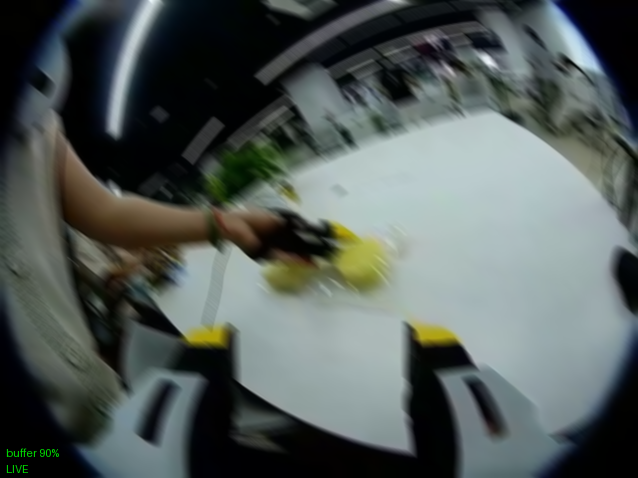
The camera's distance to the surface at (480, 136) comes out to 48.3 centimeters.
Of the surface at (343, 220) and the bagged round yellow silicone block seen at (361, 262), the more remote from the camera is the surface at (343, 220).
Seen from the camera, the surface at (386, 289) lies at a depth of 28.7 centimeters.
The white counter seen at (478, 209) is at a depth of 29.2 centimeters.
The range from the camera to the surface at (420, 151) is 62.0 centimeters.
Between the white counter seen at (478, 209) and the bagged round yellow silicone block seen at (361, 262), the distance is 23.5 centimeters.
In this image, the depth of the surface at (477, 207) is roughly 29.8 centimeters.
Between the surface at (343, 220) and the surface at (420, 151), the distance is 39.0 centimeters.
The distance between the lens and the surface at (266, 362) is 28.0 centimeters.
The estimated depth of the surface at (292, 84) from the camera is 452.5 centimeters.
